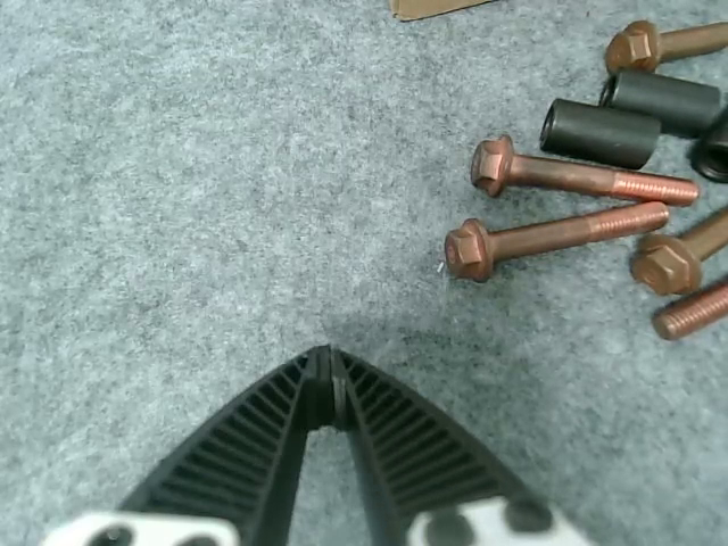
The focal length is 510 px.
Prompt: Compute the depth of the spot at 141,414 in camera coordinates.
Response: 0.16 metres.

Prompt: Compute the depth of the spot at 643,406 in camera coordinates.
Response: 0.16 metres.

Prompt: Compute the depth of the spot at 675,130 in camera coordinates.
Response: 0.18 metres.

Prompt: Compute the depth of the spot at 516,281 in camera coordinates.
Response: 0.17 metres.

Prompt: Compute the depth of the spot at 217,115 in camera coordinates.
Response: 0.19 metres.

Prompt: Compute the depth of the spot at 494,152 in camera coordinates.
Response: 0.17 metres.

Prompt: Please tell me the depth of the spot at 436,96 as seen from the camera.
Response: 0.19 metres.

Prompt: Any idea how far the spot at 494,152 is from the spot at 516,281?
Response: 0.04 metres.

